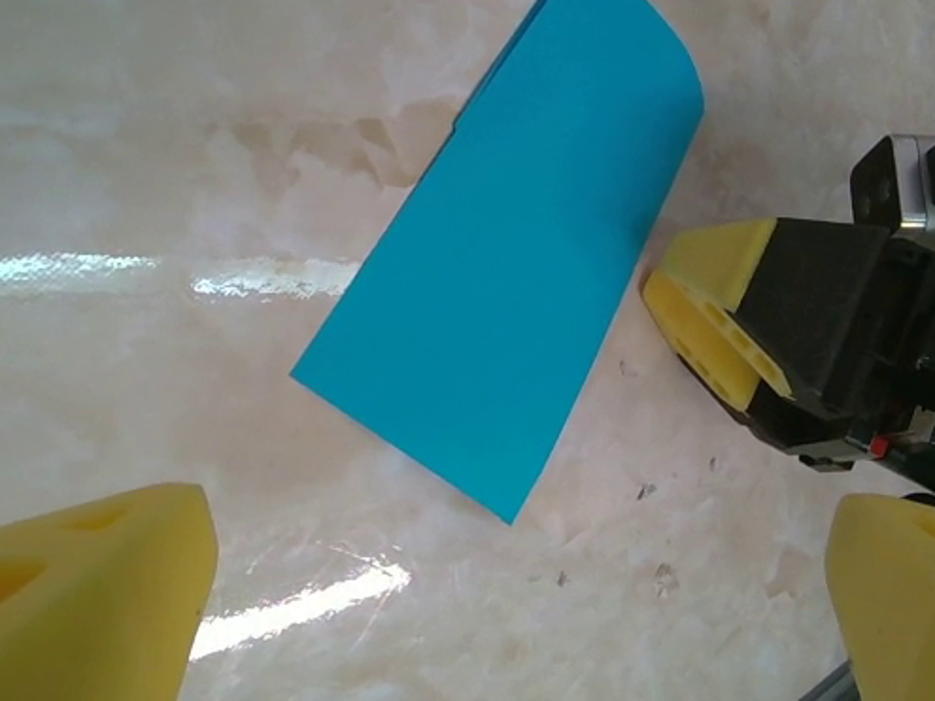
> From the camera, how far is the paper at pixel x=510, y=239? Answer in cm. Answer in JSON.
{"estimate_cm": 26}
